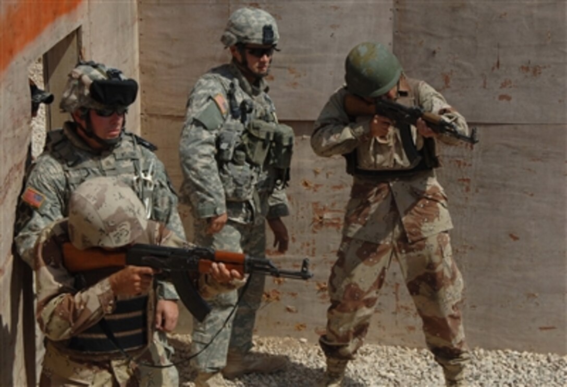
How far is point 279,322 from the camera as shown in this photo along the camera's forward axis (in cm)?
790

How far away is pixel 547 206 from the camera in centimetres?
746

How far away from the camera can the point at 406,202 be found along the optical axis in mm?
6539

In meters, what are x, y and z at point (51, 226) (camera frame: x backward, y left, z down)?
(-4.90, 0.94, 0.14)

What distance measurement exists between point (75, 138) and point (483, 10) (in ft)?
9.76

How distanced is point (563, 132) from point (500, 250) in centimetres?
84

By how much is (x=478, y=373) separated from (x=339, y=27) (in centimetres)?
229

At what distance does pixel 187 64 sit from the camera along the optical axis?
299 inches

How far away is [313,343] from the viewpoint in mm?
7887

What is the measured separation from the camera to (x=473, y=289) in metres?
7.68

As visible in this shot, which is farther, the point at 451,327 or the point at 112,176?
the point at 451,327

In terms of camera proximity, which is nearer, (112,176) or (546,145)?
(112,176)

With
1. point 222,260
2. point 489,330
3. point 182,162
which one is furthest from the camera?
point 489,330

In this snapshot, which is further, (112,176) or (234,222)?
(234,222)

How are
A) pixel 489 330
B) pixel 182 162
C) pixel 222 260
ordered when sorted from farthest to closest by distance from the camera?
1. pixel 489 330
2. pixel 182 162
3. pixel 222 260

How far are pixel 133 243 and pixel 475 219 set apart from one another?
329cm

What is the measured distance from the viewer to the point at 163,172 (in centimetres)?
565

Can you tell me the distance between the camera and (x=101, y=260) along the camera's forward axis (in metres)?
4.79

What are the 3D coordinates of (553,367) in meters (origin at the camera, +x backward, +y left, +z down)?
(-7.54, -1.68, 1.09)

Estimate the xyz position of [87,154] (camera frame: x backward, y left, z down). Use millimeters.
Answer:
(-5395, 873, -172)

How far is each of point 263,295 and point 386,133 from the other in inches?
75.0

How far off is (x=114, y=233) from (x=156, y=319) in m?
0.59

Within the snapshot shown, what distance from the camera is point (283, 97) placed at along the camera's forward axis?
7.53 metres
